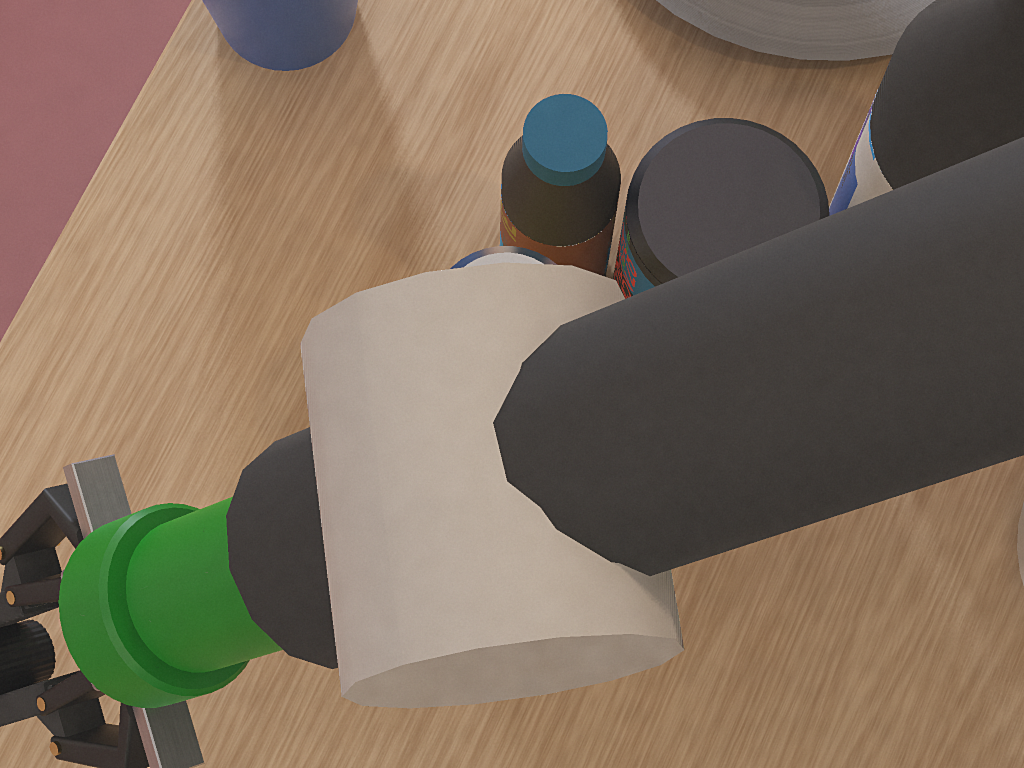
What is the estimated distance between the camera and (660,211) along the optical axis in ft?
2.541

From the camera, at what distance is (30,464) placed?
33.74 inches

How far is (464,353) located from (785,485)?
0.088m

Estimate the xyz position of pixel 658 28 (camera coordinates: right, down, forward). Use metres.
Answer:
(0.063, -0.152, 0.917)

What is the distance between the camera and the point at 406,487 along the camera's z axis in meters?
0.519

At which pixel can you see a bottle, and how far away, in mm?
(562,185), 764 mm

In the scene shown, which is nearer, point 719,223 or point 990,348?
point 990,348

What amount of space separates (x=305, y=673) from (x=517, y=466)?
0.344m

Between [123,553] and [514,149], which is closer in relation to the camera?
[123,553]

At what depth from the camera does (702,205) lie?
0.775 m

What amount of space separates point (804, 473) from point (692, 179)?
309mm

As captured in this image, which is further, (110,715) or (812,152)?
(812,152)

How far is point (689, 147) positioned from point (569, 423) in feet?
0.972

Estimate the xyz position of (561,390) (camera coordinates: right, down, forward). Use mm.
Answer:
(12, 2, 509)

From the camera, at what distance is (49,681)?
0.699 m

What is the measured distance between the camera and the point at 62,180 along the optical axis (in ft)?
5.867

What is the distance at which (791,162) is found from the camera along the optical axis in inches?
30.74

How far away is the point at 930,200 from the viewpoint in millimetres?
467
